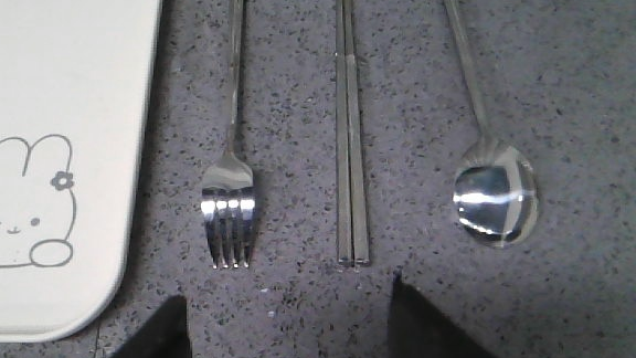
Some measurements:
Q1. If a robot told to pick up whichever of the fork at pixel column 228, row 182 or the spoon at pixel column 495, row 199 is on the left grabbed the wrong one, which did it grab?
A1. the spoon

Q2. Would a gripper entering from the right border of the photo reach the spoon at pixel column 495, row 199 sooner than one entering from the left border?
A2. yes

